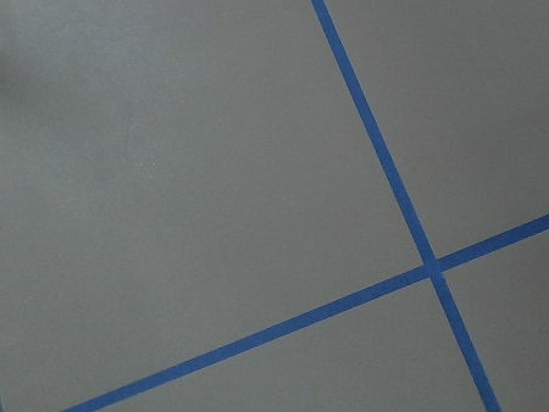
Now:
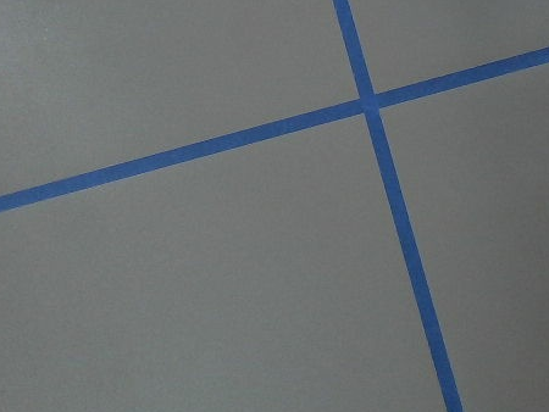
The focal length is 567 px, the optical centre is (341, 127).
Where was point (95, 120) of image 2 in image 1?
[211, 306]
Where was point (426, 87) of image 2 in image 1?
[481, 248]
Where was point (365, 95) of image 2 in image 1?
[428, 261]
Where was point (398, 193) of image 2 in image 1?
[470, 347]
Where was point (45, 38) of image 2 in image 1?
[165, 242]
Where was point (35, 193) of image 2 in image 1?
[173, 371]
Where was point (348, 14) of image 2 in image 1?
[402, 191]
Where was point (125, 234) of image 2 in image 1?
[245, 401]
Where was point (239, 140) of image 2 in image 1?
[327, 312]
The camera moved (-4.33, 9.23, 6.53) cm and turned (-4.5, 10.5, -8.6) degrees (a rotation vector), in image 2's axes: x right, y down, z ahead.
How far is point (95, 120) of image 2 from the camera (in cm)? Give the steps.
Same point in image 1: (211, 306)
Lens distortion: small
With the camera's turn undone = (211, 306) rotated by (4.5, -10.5, 8.6) degrees = (76, 238)
Shift in y = 238 - 120 = 118 px
Pixels from centre = 238 - 127 = 111 px
Depth = (focal length × move down - pixels from centre × move ahead) / shift = (567 × 9.23 - 111 × 6.53) / 118 = (5233.41 - 724.83) / 118 = 4508.58 / 118 = 38.2 cm
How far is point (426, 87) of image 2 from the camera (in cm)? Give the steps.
Same point in image 1: (481, 248)
Lens distortion: small
With the camera's turn undone = (481, 248) rotated by (4.5, -10.5, 8.6) degrees = (358, 211)
Shift in y = 211 - 87 = 124 px
Pixels from centre = 211 - 127 = 84 px
Depth = (focal length × move down - pixels from centre × move ahead) / shift = (567 × 9.23 - 84 × 6.53) / 124 = (5233.41 - 548.52) / 124 = 4684.89 / 124 = 37.8 cm
